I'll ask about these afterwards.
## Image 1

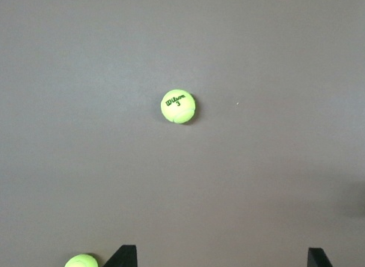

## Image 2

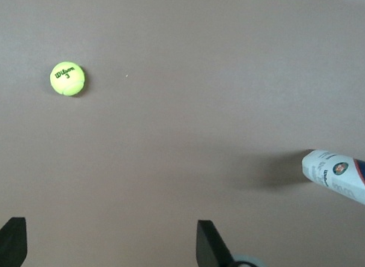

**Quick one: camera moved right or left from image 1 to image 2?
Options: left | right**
right

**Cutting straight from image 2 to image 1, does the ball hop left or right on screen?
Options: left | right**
right

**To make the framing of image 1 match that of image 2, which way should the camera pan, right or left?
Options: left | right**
right

